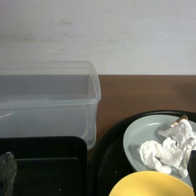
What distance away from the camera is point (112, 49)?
1.923ft

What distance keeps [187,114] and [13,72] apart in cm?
41.9

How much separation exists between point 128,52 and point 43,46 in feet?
0.91

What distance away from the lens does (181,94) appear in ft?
1.72

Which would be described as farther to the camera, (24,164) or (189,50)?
(189,50)

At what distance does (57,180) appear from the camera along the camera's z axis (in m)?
0.27

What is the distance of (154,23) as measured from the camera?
0.55 meters

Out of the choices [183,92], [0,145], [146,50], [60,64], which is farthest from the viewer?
[146,50]

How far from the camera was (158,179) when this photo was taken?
0.23m

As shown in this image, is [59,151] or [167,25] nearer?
[59,151]

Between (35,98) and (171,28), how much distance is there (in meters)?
0.47

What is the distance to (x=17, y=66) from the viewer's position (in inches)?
16.96

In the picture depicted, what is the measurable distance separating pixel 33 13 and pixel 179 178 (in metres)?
0.54

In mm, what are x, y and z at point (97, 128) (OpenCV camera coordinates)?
(0, 66, 378)

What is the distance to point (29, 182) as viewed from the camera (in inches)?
10.40

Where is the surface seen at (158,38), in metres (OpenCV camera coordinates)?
(0.200, -0.196, 0.580)

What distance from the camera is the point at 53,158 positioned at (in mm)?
303
